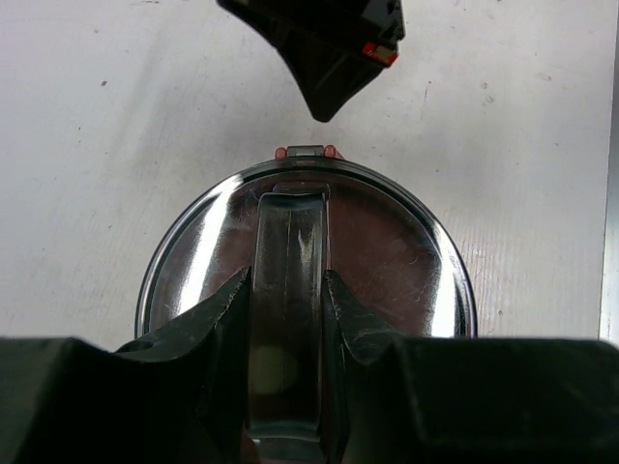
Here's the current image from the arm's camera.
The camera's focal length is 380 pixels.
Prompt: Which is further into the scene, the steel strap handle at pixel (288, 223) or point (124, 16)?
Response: point (124, 16)

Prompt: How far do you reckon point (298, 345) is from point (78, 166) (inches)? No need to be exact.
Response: roughly 14in

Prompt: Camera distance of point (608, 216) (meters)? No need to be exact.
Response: Maybe 0.30m.

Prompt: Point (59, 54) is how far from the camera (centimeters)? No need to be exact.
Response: Roughly 41cm.

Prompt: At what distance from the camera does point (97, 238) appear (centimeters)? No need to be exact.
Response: I'd say 34cm.

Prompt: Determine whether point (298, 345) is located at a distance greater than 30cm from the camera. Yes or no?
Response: no

